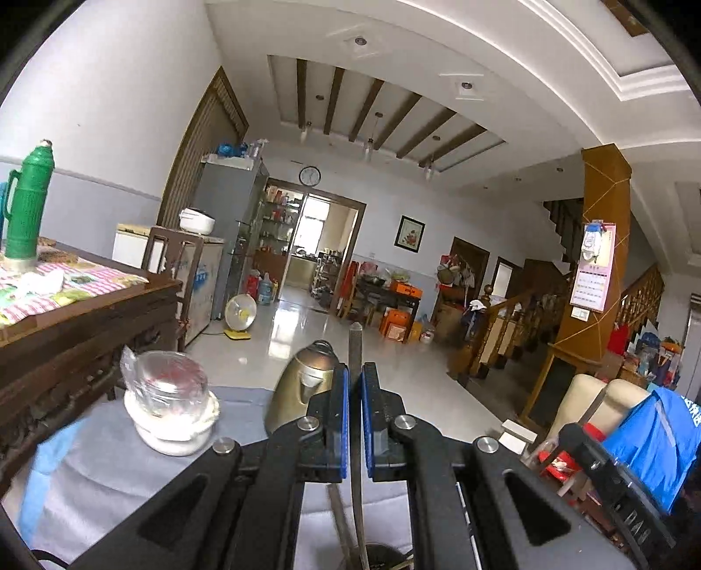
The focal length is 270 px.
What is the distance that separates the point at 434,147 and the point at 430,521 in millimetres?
3918

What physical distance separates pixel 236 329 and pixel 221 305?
16.59 inches

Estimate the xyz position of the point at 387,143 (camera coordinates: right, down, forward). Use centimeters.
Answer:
(54.3, -227.2, 337.5)

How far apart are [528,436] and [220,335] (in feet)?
9.031

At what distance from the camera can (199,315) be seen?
207.0 centimetres

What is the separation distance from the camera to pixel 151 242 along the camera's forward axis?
48.15 inches

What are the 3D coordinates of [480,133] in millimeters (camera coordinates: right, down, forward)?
(1434, -1834, 2262)

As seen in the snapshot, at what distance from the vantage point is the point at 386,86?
6.609ft

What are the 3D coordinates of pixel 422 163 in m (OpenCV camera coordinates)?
(1.139, -2.137, 3.696)

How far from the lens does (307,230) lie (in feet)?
15.639

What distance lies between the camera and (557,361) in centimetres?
176.3

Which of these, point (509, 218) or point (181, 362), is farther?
point (509, 218)

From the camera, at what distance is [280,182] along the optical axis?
13.654ft

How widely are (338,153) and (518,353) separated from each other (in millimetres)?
4102

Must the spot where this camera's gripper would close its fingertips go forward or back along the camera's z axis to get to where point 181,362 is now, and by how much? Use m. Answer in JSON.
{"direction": "forward", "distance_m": 0.261}

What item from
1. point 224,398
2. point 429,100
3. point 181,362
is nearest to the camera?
point 181,362

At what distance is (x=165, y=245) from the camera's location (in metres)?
1.243

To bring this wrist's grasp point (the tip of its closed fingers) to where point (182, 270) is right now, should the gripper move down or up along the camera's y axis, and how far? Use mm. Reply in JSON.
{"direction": "up", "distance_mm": 210}

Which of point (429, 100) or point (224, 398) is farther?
point (429, 100)

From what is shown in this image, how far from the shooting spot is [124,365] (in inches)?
12.49

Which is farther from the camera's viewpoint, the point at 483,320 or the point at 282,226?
the point at 282,226

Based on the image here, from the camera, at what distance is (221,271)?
2.524 metres

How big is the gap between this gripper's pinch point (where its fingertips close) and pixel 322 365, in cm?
37.1

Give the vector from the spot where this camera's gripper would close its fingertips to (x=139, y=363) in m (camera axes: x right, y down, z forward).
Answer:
(-0.341, 0.066, 0.201)

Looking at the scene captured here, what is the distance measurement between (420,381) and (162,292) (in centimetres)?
261.5

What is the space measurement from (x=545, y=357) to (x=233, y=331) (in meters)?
3.526

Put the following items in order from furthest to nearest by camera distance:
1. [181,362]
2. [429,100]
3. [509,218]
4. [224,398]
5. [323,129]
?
[509,218], [323,129], [429,100], [224,398], [181,362]
